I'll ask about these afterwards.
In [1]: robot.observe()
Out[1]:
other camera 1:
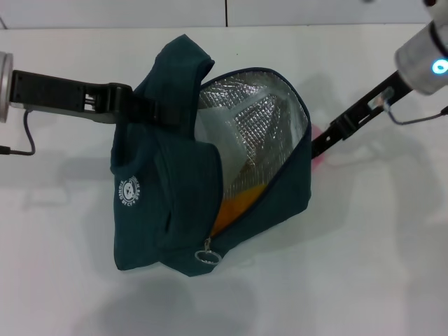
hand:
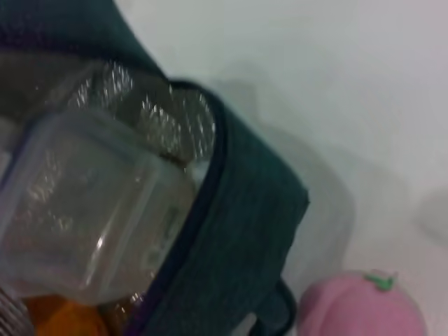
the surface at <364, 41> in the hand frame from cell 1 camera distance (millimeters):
328
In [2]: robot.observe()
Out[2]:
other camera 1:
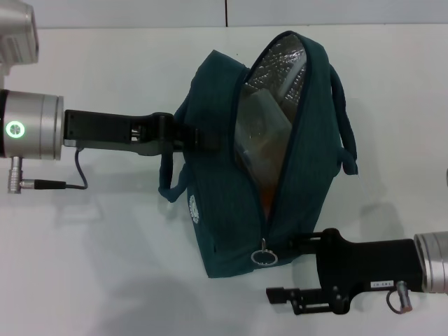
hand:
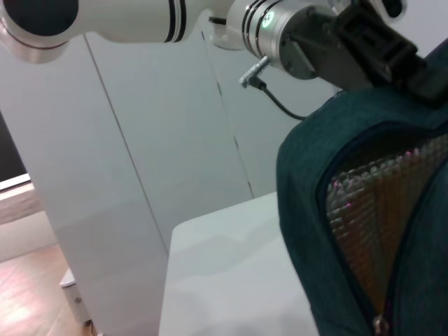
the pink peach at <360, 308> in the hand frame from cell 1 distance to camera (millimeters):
207
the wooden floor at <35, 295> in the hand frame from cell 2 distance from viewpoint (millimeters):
2526
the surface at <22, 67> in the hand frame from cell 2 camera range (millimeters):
1330
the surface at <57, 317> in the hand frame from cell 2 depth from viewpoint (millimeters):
2186
